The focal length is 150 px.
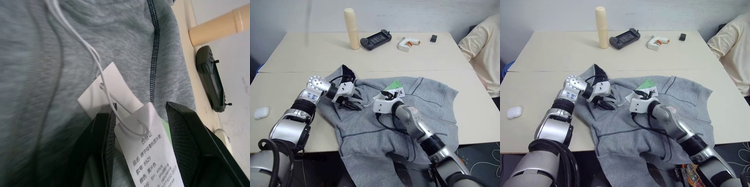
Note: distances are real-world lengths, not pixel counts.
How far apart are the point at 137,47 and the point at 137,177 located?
107mm

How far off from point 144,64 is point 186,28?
0.341m

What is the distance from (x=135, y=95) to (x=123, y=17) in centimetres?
6.4

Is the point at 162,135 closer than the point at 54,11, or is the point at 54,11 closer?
the point at 54,11

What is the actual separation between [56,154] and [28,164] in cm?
1.2

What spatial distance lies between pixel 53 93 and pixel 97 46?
4.5cm

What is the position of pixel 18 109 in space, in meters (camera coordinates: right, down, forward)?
(-0.043, 0.007, 0.063)

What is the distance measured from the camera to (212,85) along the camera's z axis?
40.8 centimetres

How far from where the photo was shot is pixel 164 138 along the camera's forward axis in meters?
0.111

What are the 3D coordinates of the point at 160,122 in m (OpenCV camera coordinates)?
(0.027, 0.020, 0.110)

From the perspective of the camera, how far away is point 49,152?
7.0 cm

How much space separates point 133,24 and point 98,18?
0.152ft

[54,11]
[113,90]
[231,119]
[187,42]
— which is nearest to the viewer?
[54,11]

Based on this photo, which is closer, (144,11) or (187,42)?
(144,11)

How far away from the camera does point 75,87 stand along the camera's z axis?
8.6 centimetres

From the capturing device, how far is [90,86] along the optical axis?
95mm

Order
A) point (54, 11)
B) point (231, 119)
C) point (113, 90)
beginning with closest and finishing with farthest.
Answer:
point (54, 11)
point (113, 90)
point (231, 119)

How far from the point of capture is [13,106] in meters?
0.062

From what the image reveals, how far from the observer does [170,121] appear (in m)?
0.091

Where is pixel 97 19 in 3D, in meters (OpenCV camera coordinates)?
(-0.017, -0.049, 0.100)

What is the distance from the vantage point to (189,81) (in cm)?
16.2

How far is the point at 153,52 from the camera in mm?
162

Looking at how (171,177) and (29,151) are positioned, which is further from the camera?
(171,177)
